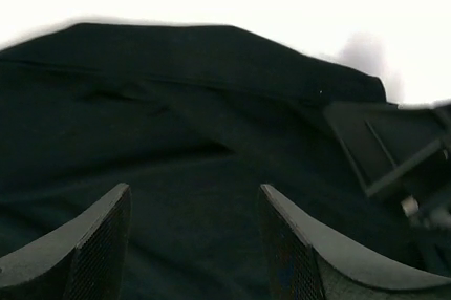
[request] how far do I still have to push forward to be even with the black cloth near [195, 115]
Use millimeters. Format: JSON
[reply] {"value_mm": 147}
